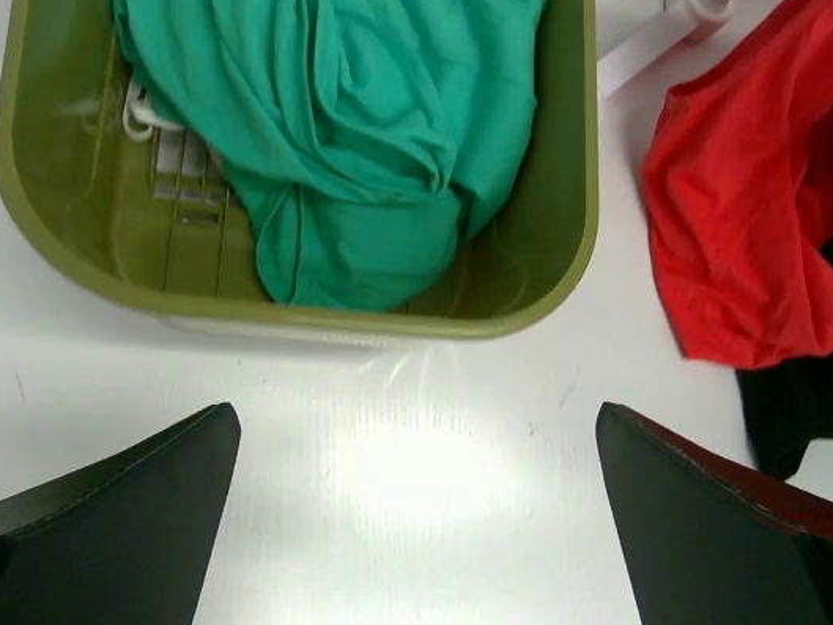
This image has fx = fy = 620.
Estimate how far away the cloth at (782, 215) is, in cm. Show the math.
True size ~ 26.5 cm
Opposite edges: (782, 5), (782, 361)
Size in the image = 361 - 5 = 356 px
Depth = focal length * true size / size in the image = 620 * 26.5 / 356 = 46.2 cm
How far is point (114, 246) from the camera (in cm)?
38.4
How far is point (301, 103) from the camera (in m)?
0.354
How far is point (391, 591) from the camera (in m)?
0.422
